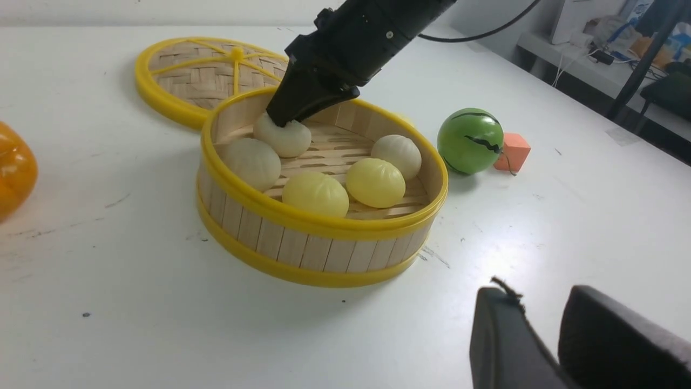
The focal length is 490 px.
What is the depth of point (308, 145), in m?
0.47
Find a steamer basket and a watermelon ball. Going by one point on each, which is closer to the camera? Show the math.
Steamer basket: pixel (315, 250), depth ≈ 36.3 cm
Watermelon ball: pixel (471, 133), depth ≈ 54.2 cm
Depths: 36.3 < 54.2
Answer: steamer basket
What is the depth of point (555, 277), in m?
0.47
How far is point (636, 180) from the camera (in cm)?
70.8
